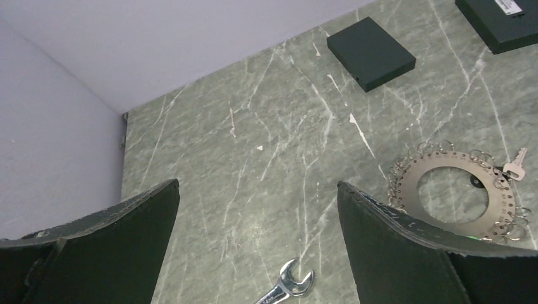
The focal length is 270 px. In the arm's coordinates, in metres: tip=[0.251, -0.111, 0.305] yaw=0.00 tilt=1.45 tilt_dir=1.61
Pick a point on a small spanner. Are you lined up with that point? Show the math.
Small spanner: at (286, 289)
Spot straight below the gripper: (322, 270)
Gap right in the picture: about -0.053 m
Gap up in the picture: about -0.023 m
Picture right, in the arm's axes = (cos(yaw), sin(yaw)) = (cos(0.00), sin(0.00)) = (1.000, 0.000)
Picture up, in the arm's axes = (-sin(yaw), cos(yaw)) = (0.000, 1.000)
Move = gap right * picture right + gap up * picture up = -0.053 * (1.000, 0.000) + (-0.023) * (0.000, 1.000) = (-0.053, -0.023) m
Target = tip + move = (0.251, -0.111) + (-0.053, -0.023) = (0.198, -0.134) m
Distance to move = sqrt((-0.053)^2 + (-0.023)^2) = 0.058 m
Lined up (within 0.02 m)? 0.058 >= 0.02, so no
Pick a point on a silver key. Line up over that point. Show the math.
Silver key: at (512, 168)
Spot straight below the gripper: (322, 270)
Gap right in the picture: about 0.272 m
Gap up in the picture: about 0.119 m
Picture right, in the arm's axes = (cos(yaw), sin(yaw)) = (cos(0.00), sin(0.00)) = (1.000, 0.000)
Picture up, in the arm's axes = (-sin(yaw), cos(yaw)) = (0.000, 1.000)
Move = gap right * picture right + gap up * picture up = 0.272 * (1.000, 0.000) + 0.119 * (0.000, 1.000) = (0.272, 0.119) m
Target = tip + move = (0.251, -0.111) + (0.272, 0.119) = (0.523, 0.008) m
Distance to move = sqrt(0.272^2 + 0.119^2) = 0.297 m
Lined up before moving (within 0.02 m)? 0.297 >= 0.02, so no
